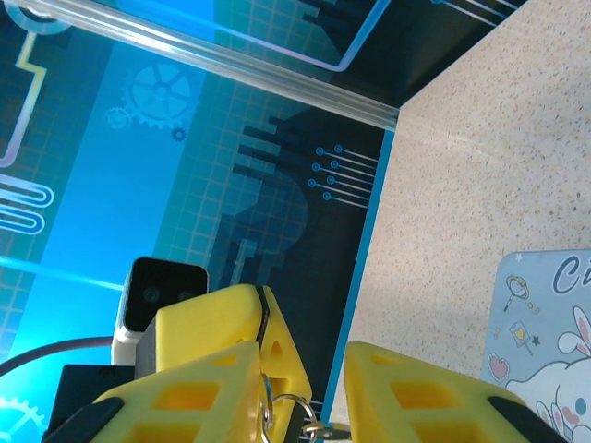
How far from the tin at 545,341 is the surface at 167,91? (Unit: cm)
76.0 centimetres.
The surface at 167,91 is how far from the camera? (Unit: cm)
74.6 centimetres.
How far is the tin at 545,341 from me, looking through this camera? (Unit: cm)
20.9 centimetres.
How far is it from the surface at 342,91 over to the surface at 213,135? (Unit: cm)
29.2 centimetres.
The surface at 554,411 to the surface at 363,320, how far? (Unit: cm)
46.0 centimetres.
The surface at 342,91 or the surface at 98,357: which one is nearer the camera?
The surface at 98,357.
Can you tell if the surface at 221,314 is more than 9 centimetres away from the camera?
Yep.
I want to know how far the surface at 213,135 is from the camera. (Unit: cm)
75.7 centimetres.
